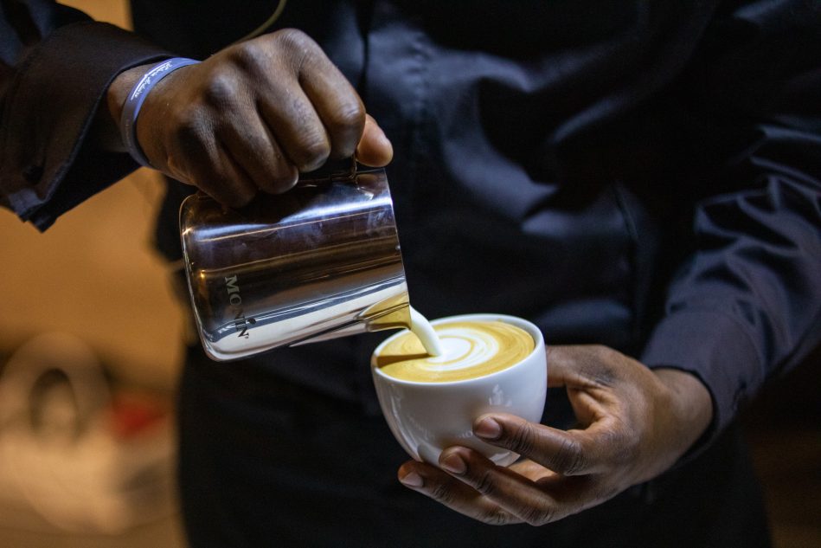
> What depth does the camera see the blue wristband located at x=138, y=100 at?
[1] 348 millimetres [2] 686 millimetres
[2] 686 millimetres
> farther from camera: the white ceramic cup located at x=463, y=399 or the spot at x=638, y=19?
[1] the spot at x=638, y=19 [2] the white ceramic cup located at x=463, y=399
[1] the spot at x=638, y=19
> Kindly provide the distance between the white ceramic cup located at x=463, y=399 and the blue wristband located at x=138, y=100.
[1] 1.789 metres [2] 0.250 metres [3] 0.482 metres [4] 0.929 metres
[2] 0.250 metres
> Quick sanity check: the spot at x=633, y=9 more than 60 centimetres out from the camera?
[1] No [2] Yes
[2] Yes
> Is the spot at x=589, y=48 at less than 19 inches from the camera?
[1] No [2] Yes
[1] No
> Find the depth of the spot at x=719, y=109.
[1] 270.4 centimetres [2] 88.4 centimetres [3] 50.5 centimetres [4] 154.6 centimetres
[2] 88.4 centimetres
